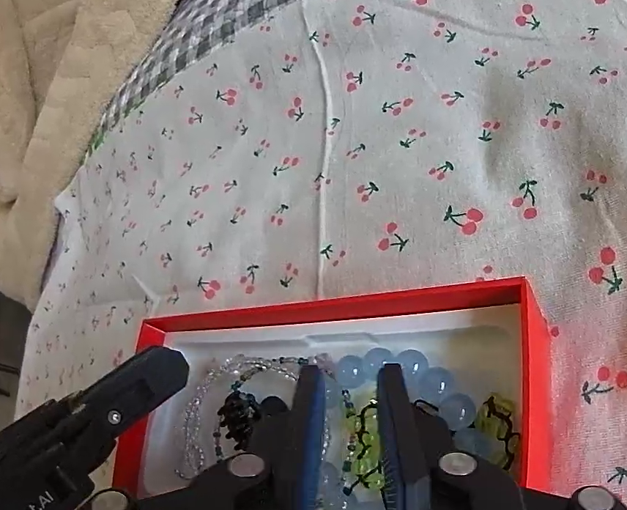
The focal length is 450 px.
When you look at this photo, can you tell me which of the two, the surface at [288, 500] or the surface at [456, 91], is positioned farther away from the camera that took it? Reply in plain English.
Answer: My answer is the surface at [456, 91].
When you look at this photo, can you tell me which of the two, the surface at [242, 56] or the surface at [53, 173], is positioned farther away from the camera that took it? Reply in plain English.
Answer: My answer is the surface at [53, 173].
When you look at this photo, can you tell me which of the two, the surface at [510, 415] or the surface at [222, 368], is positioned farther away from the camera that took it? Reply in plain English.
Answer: My answer is the surface at [222, 368].
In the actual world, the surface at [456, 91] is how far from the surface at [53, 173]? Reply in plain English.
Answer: My estimate is 49.2 cm.
